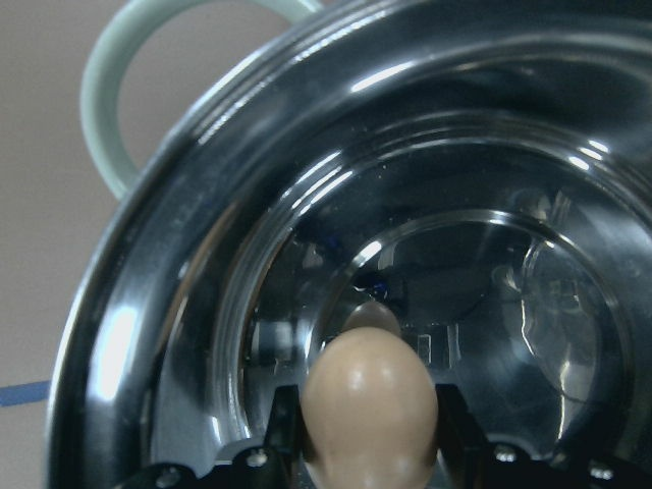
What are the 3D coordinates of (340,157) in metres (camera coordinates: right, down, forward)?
(0.004, -0.033, 0.173)

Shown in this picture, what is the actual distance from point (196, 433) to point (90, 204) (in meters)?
0.145

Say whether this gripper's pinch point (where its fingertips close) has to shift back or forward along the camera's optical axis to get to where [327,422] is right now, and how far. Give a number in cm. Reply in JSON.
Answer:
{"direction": "back", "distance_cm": 2.4}

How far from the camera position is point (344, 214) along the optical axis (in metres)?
0.201

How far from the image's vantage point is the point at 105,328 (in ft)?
0.374

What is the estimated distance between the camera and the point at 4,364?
9.62 inches

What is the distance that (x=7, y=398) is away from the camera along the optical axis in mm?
244

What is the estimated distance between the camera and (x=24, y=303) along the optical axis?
0.244 metres

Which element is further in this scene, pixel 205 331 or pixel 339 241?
pixel 339 241

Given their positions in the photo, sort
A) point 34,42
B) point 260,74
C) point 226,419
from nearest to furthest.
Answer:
point 260,74
point 226,419
point 34,42

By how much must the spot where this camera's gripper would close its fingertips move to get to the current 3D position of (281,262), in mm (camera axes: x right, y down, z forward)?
(-32, -51, 33)

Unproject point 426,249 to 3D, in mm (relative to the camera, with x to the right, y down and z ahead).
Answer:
(47, 1, 225)

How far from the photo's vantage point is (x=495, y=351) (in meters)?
0.230

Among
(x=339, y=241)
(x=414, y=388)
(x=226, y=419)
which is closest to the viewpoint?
(x=414, y=388)

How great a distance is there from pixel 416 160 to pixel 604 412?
0.139 m

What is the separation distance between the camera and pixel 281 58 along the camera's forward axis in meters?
0.108

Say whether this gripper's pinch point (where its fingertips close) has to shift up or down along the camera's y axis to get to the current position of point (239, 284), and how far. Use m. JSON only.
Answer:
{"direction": "up", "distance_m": 0.044}

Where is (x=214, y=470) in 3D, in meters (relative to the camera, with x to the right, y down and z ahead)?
(-0.027, 0.052, 0.110)

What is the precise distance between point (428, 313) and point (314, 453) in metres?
0.110

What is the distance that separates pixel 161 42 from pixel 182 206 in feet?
0.533

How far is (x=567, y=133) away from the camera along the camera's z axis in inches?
6.30

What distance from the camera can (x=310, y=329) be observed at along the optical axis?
0.206m

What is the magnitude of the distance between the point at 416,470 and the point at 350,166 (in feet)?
0.353

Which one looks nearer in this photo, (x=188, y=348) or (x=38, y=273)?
(x=188, y=348)

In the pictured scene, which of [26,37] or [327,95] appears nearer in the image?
[327,95]

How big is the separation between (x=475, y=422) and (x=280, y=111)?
98 mm

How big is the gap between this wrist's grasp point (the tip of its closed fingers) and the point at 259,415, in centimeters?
4.5
